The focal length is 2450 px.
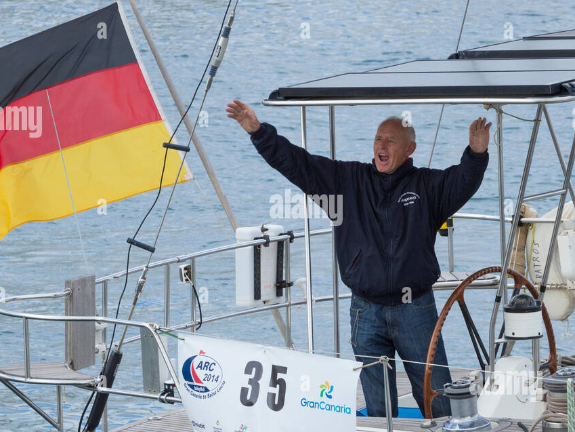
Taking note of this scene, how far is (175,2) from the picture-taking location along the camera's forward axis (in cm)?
7584

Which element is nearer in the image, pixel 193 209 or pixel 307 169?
pixel 307 169

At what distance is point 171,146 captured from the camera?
14.5 m

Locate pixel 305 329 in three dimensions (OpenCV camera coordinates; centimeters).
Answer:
(28, 176, 3808)

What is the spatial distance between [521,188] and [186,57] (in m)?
57.8

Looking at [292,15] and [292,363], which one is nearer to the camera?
[292,363]

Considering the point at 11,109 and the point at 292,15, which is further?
the point at 292,15

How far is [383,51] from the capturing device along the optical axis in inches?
2760

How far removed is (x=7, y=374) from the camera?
47.8 feet

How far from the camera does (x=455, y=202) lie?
12.3 m

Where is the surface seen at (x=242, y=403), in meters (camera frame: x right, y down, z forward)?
(-0.22, 0.91, 11.86)

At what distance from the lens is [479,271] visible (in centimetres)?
1267

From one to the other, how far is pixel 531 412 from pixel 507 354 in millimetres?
417

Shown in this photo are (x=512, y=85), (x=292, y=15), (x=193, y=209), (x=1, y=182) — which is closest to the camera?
(x=512, y=85)

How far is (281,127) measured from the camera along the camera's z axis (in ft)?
189

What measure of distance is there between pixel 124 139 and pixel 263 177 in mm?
39649

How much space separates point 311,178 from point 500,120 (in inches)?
41.4

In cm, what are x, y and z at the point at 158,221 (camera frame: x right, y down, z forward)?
(-278, 12, 5271)

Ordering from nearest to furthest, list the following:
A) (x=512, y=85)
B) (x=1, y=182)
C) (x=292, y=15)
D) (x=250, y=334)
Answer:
(x=512, y=85), (x=1, y=182), (x=250, y=334), (x=292, y=15)

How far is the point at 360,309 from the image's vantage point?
41.8 ft

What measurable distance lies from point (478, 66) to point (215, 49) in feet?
6.13

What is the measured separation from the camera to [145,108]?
57.2 feet

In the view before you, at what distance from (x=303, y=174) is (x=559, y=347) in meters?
21.6
